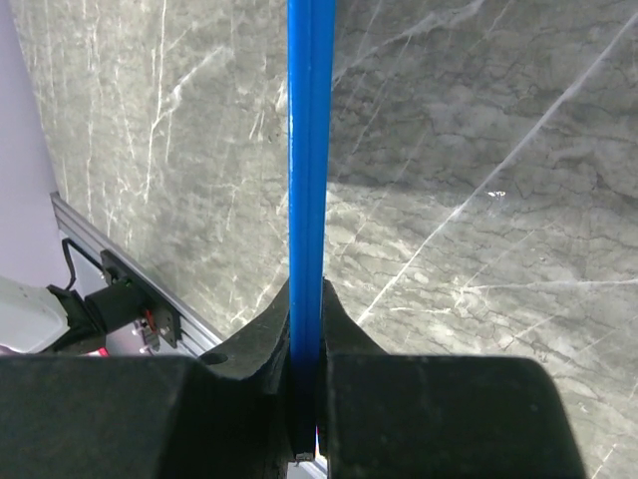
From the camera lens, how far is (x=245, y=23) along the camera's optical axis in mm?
274

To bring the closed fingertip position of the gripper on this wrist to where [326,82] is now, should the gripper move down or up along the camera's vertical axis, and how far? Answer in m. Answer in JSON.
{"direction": "up", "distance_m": 0.045}

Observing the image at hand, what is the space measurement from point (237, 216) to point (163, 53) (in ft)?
0.520

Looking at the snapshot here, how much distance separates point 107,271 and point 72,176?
0.160 meters

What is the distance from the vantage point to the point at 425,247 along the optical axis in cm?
24.4

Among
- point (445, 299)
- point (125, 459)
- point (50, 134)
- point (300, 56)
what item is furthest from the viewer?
point (50, 134)

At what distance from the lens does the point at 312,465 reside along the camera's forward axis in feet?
1.389

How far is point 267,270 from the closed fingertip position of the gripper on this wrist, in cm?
21.7

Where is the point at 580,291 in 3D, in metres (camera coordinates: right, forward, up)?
(0.128, 0.195, -0.027)

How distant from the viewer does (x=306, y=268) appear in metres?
0.082

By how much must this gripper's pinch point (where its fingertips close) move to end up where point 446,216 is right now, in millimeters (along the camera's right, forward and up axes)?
(75, 78, 31)

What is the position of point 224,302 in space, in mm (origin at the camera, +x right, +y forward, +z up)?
(-113, 432, -72)

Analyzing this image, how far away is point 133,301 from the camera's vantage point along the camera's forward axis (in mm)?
549

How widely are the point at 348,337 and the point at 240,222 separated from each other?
285 millimetres

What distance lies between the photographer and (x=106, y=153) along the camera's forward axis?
497 millimetres

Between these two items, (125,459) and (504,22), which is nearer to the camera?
(125,459)

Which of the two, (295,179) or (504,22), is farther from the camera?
(504,22)

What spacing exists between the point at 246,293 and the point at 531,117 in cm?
29.9

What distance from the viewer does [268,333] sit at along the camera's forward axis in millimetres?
91

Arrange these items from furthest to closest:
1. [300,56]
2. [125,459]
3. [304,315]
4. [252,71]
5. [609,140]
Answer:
[252,71] > [609,140] > [304,315] > [300,56] > [125,459]

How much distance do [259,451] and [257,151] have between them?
0.273 metres

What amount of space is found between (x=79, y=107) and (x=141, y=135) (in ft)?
0.506

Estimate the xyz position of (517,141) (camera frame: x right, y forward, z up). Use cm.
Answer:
(9.3, 19.0, 4.7)

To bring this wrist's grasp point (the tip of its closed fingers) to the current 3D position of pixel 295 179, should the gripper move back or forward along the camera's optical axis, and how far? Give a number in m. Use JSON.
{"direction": "back", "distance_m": 0.075}

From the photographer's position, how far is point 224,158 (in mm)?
342

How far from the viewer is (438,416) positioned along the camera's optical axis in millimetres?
31

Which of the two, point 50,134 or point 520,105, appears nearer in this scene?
point 520,105
